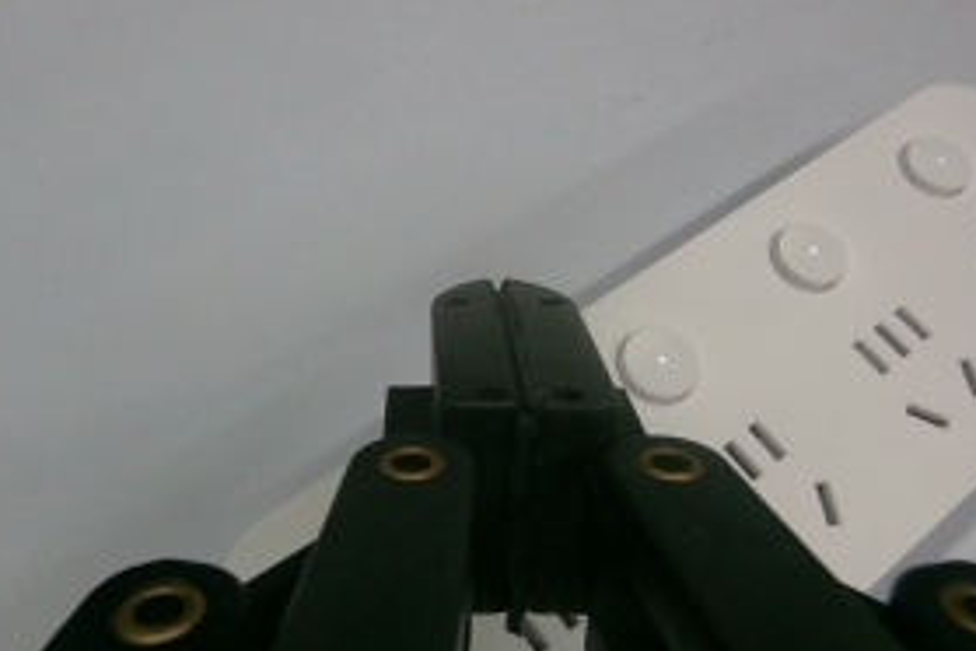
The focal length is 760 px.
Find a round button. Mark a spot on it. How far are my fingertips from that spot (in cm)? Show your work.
Where the fingertips would meet: at (478, 348), depth ≈ 10.8 cm
Round button: at (659, 369), depth ≈ 13.6 cm
Ahead = object depth - fingertip depth = 13.6 - 10.8 = 2.8 cm
Right of the fingertips ≈ 3.4 cm
Down from the fingertips ≈ 0.2 cm
Straight-line distance = sqrt(ahead^2 + right^2 + down^2) = sqrt(2.8^2 + 3.4^2 + 0.2^2) = 4.4 cm
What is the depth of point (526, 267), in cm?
18.2
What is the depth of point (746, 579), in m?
0.062
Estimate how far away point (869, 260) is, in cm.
15.2
